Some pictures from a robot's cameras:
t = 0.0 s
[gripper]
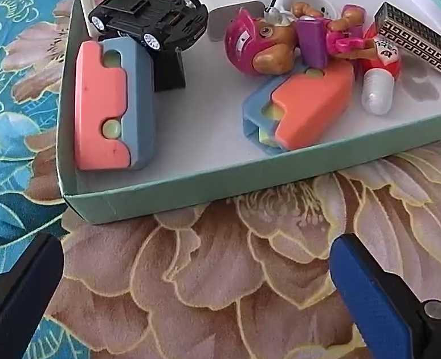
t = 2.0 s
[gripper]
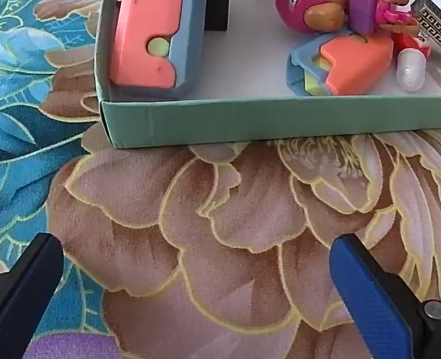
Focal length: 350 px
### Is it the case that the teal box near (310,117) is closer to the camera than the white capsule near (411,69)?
Yes

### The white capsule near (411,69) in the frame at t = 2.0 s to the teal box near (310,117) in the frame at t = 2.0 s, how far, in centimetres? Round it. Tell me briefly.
About 9 centimetres, straight-line.

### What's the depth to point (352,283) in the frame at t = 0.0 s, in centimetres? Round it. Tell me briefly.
Estimated at 10 centimetres.

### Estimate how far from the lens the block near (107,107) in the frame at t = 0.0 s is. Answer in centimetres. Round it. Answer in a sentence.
The camera is 17 centimetres from the block near (107,107) in the frame at t = 0.0 s.

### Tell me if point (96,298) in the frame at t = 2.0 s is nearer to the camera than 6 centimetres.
No

